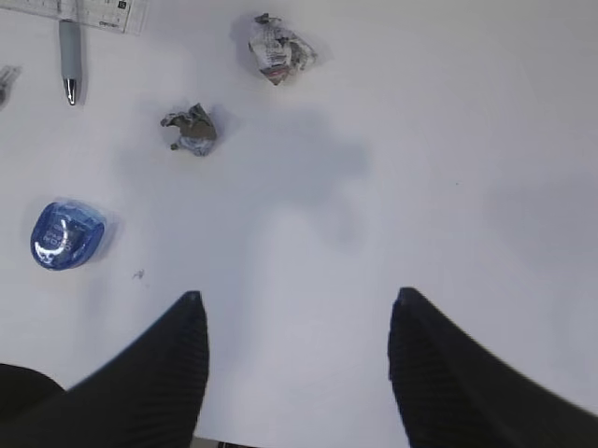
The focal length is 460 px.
What distance separates the point at <478, 45> from the camera?
1) 695mm
2) 328mm
3) 155mm
=> 2
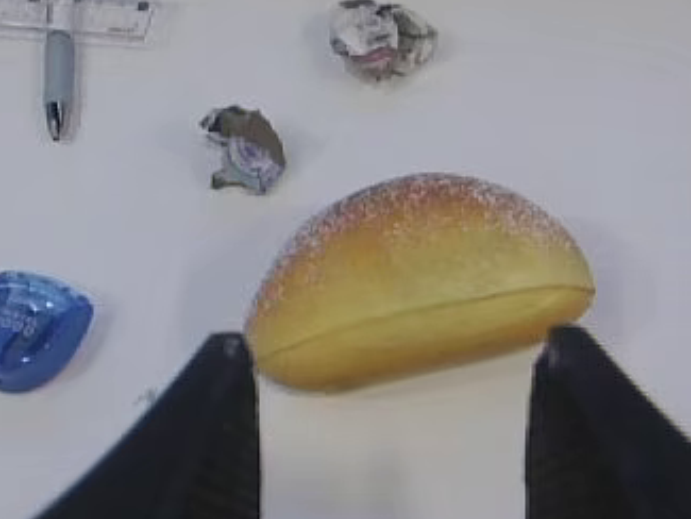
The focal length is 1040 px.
What distance separates the point at <375, 94> from the camera?
1) 4401mm
2) 956mm
3) 2051mm
4) 446mm
=> 4
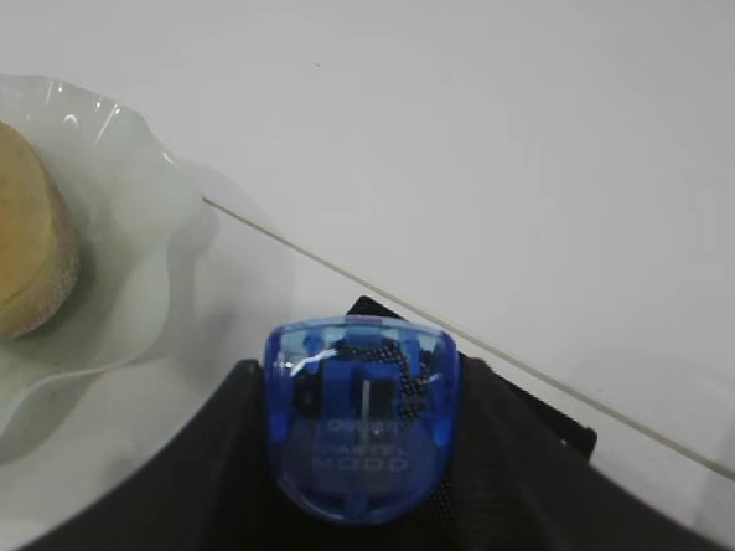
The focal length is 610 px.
What distance separates the point at <19, 269> from the camera?
1) 125mm
2) 231mm
=> 2
